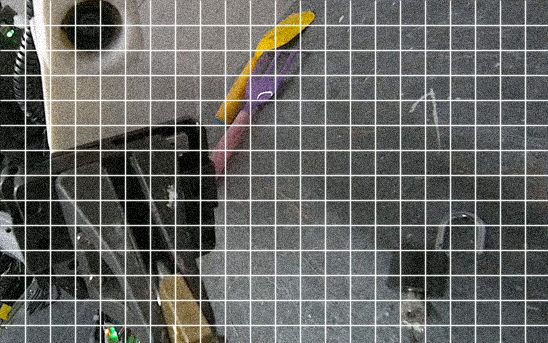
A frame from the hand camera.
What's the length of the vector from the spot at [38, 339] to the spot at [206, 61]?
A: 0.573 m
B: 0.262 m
A
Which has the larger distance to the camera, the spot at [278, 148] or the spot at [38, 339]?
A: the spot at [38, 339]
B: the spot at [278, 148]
A
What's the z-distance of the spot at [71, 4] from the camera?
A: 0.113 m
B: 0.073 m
A
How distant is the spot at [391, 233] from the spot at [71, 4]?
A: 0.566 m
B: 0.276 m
B
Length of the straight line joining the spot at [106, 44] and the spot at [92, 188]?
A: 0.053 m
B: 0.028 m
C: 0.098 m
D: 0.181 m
A
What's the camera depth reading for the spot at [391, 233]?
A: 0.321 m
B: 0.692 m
A
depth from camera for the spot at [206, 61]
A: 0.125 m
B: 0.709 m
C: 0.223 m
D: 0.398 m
B
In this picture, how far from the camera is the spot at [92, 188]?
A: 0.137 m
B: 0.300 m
A
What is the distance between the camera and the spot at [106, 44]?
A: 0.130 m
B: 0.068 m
A
